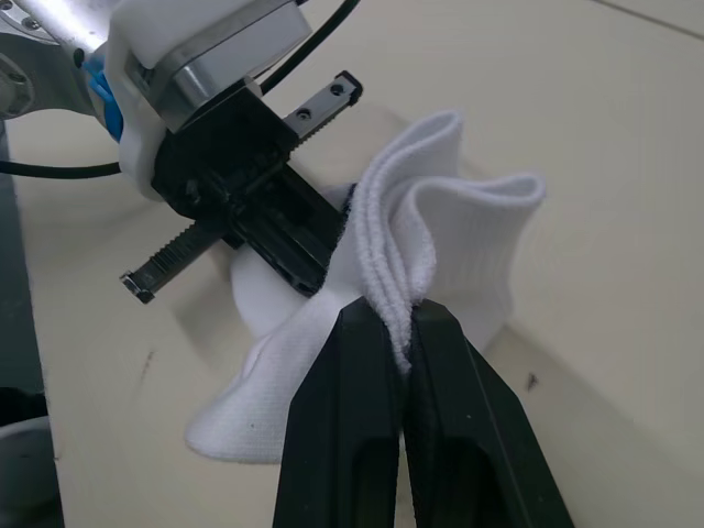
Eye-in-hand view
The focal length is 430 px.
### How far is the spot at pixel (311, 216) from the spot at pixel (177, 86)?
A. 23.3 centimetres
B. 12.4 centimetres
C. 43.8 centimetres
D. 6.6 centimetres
D. 6.6 centimetres

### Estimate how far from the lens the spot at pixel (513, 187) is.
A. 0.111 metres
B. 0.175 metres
A. 0.111 metres

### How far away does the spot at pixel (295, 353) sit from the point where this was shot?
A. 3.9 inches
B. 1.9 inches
A. 3.9 inches

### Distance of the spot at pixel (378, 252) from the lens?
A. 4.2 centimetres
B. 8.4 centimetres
B. 8.4 centimetres

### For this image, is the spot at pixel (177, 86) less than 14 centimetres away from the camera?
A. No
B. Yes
B. Yes

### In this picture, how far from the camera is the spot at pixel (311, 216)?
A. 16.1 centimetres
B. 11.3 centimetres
A. 16.1 centimetres

